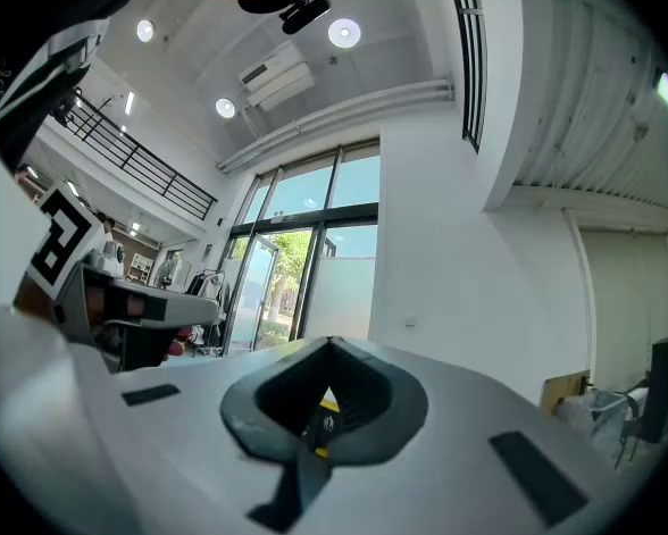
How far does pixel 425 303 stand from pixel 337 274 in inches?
45.22

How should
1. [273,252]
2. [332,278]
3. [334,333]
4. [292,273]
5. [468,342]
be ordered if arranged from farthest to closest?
[273,252] → [292,273] → [332,278] → [334,333] → [468,342]

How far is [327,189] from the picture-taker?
2.761m

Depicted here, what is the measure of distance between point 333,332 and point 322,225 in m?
1.525

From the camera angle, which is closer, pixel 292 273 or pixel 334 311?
pixel 334 311

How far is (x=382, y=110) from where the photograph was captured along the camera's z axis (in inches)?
94.67

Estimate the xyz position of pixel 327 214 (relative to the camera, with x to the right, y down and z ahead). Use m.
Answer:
(-0.096, -0.822, 2.546)

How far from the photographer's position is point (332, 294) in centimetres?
217.0

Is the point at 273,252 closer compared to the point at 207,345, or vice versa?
the point at 207,345

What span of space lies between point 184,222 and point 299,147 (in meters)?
3.322

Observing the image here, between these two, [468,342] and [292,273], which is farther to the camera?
[292,273]

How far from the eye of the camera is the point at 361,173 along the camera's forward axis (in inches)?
104.39

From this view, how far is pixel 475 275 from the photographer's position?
129.8 cm

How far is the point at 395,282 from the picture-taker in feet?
5.209

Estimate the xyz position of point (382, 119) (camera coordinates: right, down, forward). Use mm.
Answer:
(915, -2747, 2487)

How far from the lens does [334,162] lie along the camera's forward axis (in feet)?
9.602

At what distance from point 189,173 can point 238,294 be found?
3459 mm

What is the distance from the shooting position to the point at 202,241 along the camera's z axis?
3.659 meters

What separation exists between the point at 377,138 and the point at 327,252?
97.56 inches

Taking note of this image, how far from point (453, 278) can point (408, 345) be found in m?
0.725

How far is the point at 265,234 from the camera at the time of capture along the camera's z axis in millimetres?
3228

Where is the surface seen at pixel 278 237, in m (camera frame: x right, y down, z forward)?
(-1.132, -0.600, 3.377)

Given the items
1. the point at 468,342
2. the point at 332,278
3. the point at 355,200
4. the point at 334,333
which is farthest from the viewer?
the point at 355,200
